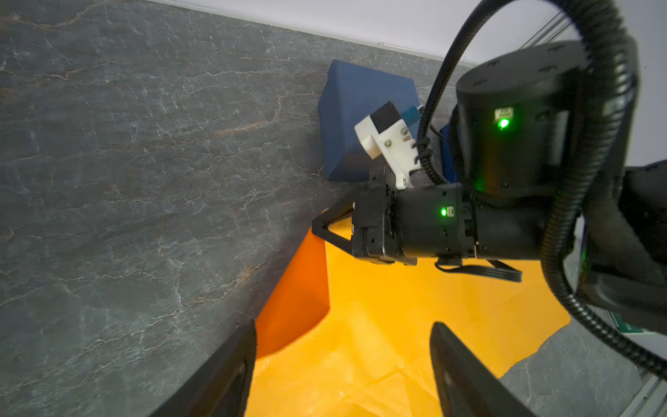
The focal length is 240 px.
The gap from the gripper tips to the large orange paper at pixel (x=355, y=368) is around 211 millimetres.
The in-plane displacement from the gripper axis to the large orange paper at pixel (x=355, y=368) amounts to 22 millimetres right and 185 millimetres down.
